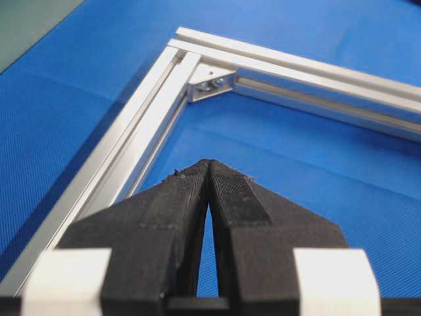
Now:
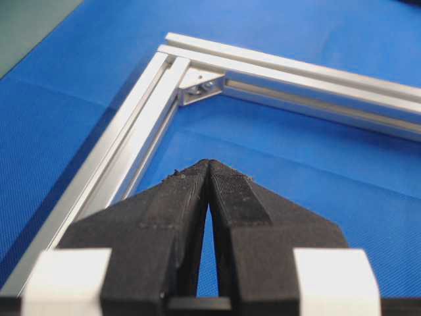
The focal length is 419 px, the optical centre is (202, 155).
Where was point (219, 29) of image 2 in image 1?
[230, 26]
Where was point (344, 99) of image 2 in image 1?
[357, 99]
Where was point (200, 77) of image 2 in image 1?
[210, 73]
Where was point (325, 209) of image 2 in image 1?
[335, 212]
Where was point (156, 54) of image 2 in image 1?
[167, 48]
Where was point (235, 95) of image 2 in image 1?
[245, 93]
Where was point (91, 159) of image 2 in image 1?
[97, 154]
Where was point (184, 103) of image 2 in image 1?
[193, 99]
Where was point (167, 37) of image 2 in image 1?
[177, 31]
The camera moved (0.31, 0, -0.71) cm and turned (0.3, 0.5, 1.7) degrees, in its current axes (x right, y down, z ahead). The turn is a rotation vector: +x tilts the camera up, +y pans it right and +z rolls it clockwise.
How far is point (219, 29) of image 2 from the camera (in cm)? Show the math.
Match in image 1: (230, 26)
Lens distortion: small
With the camera's turn undone = (230, 26) rotated by (-0.3, -0.5, -1.7) degrees = (222, 28)
Shift in x = 222 - 219 = 3 px, too small to triangulate
Estimated depth ~ 40.1 cm
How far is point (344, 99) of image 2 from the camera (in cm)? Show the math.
Match in image 1: (357, 99)
Lens distortion: small
With the camera's turn undone = (357, 99) rotated by (-0.3, -0.5, -1.7) degrees = (351, 97)
Shift in x = 351 - 344 = 7 px, too small to triangulate
Estimated depth ~ 31.0 cm
